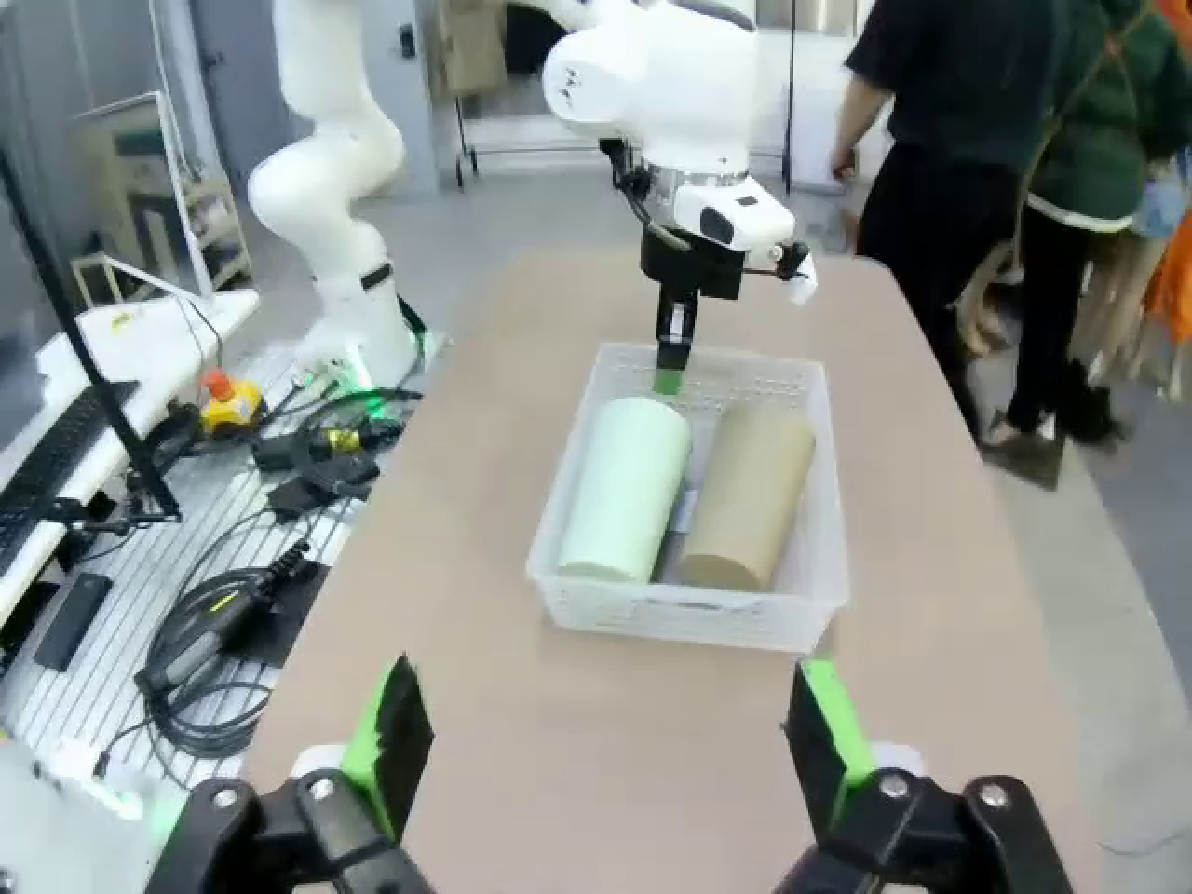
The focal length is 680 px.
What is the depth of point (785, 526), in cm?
47.6
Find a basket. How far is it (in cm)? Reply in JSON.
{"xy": [788, 619], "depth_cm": 42.6}
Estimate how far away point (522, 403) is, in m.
0.707
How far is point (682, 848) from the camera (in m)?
0.361
